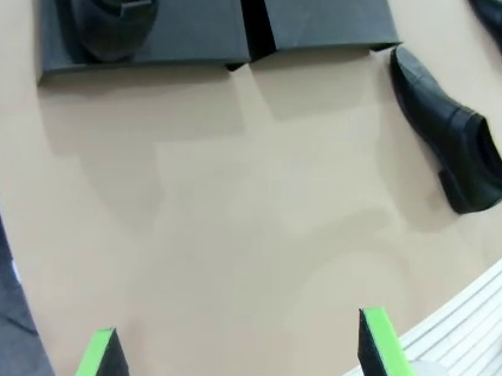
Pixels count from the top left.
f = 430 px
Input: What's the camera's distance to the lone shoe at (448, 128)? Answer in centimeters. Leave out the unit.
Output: 56.3
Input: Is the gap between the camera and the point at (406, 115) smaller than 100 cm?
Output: yes
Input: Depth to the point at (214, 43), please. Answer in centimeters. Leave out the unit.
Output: 43.4
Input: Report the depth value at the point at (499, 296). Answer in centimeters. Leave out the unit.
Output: 80.1
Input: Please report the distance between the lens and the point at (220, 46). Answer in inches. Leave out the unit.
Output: 17.2
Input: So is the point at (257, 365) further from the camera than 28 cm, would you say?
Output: yes
